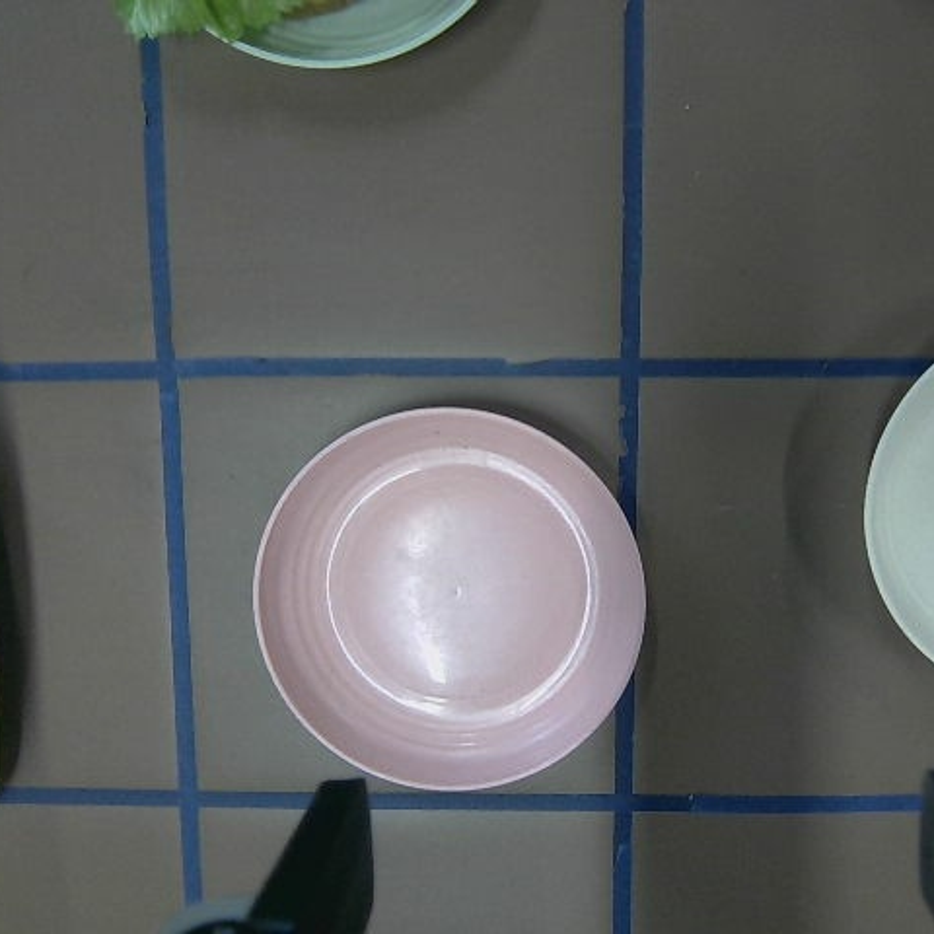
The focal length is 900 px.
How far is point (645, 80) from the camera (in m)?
0.455
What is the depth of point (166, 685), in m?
0.502
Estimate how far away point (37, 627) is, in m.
0.498
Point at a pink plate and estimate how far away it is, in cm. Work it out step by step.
Position in the image: (450, 594)
Endpoints: (255, 599), (645, 599)
Apparent size = 645 - 255 = 390 px
True size: about 20.3 cm
Distance = focal length * true size / apparent size = 900 * 20.3 / 390 = 46.8 cm
